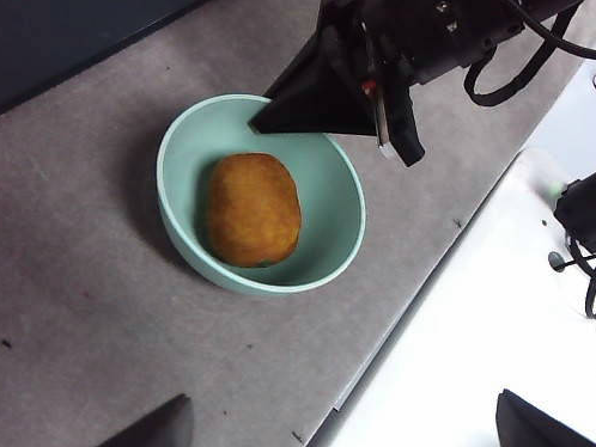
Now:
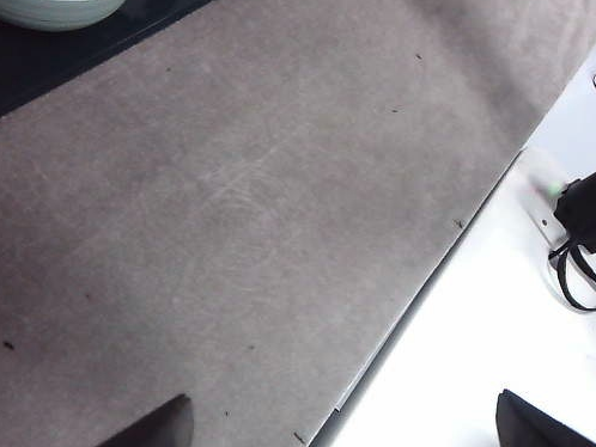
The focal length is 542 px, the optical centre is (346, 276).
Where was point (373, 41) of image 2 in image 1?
hidden
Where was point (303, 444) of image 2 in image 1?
[301, 443]
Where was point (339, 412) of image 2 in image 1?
[338, 412]
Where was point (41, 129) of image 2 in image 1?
[40, 128]
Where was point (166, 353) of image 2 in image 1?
[165, 352]
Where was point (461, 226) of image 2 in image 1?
[460, 226]
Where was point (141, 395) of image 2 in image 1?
[140, 393]
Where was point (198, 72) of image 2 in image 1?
[197, 71]
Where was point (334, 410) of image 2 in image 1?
[332, 409]
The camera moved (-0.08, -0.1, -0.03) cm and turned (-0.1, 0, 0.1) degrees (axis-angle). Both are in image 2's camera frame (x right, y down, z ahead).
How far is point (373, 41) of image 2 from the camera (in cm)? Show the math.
Same point in image 1: hidden, so can't triangulate
Depth ≈ 46.2 cm
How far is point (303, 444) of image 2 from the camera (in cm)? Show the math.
Same point in image 1: (301, 443)
Lens distortion: small
Without the rotation = (301, 443) rotated by (0.1, 0, -0.1) degrees = (301, 442)
Shift in x = 301 − 303 = -2 px, too small to triangulate
Depth ≈ 31.9 cm
